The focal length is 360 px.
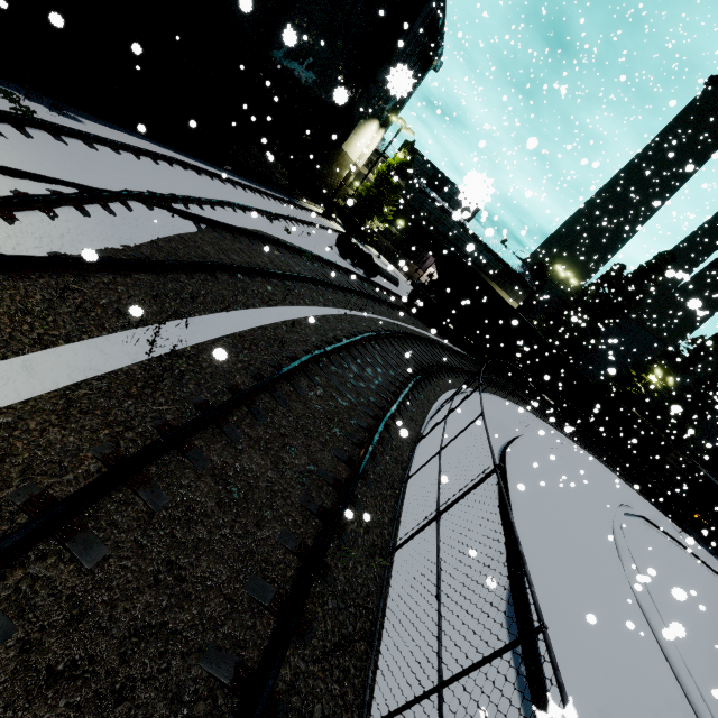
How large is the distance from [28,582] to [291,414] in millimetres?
3734

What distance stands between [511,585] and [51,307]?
343 inches

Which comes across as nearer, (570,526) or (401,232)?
(570,526)

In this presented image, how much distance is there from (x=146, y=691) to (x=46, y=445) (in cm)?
213

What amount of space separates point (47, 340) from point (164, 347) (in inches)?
55.9

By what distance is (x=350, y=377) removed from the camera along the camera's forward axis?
8742 mm

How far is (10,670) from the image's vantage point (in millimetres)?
2139

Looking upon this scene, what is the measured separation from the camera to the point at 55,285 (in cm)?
460

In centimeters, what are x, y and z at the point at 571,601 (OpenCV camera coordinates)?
(447, 511, 755)

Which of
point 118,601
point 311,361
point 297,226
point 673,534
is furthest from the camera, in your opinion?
point 673,534

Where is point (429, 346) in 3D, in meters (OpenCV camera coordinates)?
(3.53, -0.65, 18.06)

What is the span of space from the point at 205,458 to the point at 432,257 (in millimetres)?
39162

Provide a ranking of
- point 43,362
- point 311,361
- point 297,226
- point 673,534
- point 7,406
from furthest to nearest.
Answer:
point 673,534, point 297,226, point 311,361, point 43,362, point 7,406

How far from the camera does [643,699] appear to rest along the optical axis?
657cm

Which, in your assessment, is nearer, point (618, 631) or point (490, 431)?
point (618, 631)

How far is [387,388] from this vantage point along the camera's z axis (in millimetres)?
9711

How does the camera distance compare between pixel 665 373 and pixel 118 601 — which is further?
pixel 665 373

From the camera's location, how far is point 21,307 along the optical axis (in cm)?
407

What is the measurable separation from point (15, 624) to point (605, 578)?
12.6 metres

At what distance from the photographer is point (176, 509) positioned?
3512mm

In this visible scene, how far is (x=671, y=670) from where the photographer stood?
833 centimetres

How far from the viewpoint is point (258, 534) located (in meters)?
3.90

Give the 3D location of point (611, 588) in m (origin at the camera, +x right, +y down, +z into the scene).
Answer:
(6.85, 6.21, 9.72)
